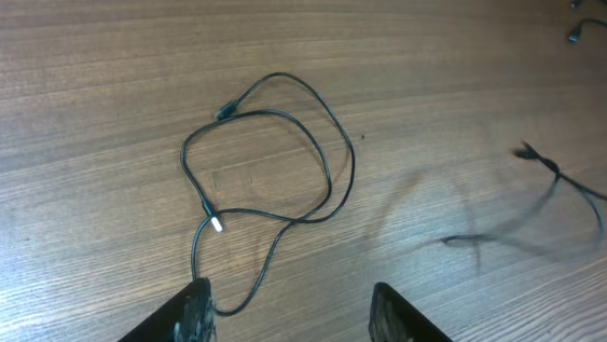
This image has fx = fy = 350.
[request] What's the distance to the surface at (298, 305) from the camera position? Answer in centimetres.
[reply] Approximately 32.8 centimetres.
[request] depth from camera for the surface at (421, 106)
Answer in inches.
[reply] Approximately 18.1 inches.
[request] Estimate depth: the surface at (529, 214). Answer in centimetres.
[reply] Approximately 46.3 centimetres.
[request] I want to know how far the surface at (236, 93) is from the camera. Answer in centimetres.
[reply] Approximately 37.9 centimetres.
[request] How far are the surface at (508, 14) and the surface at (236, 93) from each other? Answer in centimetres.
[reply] Approximately 50.3 centimetres.
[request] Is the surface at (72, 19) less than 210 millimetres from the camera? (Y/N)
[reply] N.
